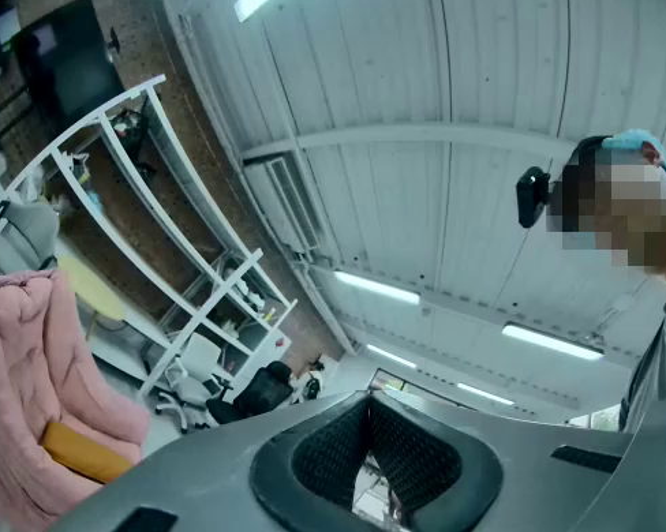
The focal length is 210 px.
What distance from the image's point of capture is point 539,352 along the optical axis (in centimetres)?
189.2

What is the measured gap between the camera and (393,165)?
1.746m

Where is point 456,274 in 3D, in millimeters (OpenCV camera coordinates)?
(1401, 78, 2110)

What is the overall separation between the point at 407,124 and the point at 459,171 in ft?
1.786

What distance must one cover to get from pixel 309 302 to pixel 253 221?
6.898 ft

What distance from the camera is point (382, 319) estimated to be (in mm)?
4025

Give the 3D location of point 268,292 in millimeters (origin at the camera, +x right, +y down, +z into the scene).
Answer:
(-985, 389, 3106)

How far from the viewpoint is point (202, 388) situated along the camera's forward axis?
6.268 feet

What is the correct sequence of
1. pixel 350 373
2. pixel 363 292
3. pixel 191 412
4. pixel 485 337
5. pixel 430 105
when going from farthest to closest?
pixel 350 373 > pixel 363 292 > pixel 485 337 > pixel 191 412 > pixel 430 105

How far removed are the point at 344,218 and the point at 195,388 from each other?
2569 mm

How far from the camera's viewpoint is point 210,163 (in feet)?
7.719

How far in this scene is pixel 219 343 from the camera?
2.785 m

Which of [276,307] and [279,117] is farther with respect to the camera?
[276,307]

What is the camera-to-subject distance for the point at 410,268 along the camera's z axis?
8.292ft

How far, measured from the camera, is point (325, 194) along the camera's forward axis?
2.510 m

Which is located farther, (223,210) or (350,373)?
(350,373)

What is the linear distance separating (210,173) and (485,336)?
4.336m

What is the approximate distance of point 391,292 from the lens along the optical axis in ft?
8.102

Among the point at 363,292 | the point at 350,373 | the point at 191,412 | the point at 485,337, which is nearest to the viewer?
the point at 191,412

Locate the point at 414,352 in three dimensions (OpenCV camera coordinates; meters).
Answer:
(1.662, 1.795, 3.836)

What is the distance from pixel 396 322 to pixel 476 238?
250.9 cm

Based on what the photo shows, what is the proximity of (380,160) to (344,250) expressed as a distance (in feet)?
5.035

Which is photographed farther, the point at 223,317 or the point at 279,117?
the point at 223,317
